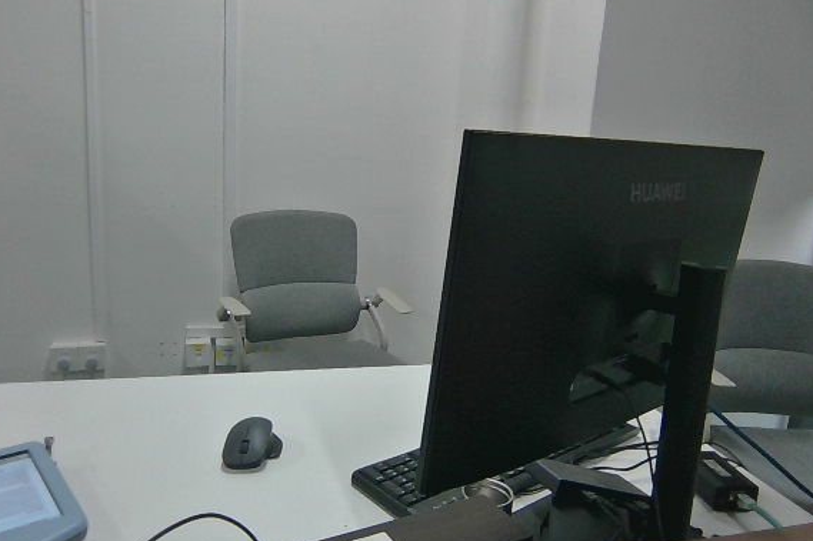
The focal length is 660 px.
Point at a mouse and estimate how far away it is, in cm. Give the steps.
Location: (250, 444)
Endpoints: (223, 458), (272, 431)
Span in pixels = √((272 − 223)² + (458 − 431)²) = 56 px
Real span ≈ 7.1 cm
Depth = focal length × real span ÷ span in pixels = 660 × 7.1 ÷ 56 = 83.7 cm
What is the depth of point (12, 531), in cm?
65.2
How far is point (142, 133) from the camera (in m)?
2.167
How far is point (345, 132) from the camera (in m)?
2.346
